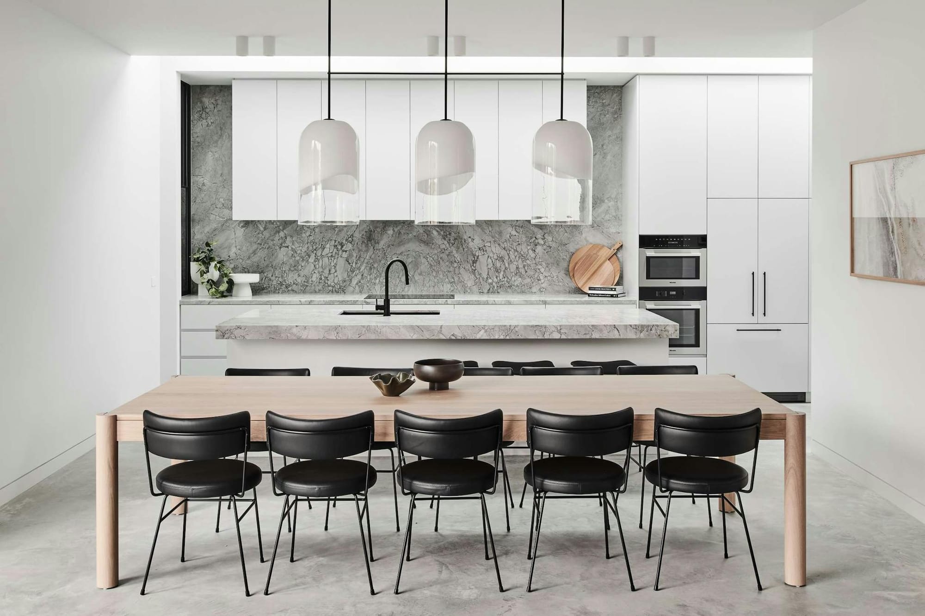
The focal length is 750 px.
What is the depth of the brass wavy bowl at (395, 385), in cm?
345.9
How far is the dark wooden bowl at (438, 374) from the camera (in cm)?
358.6
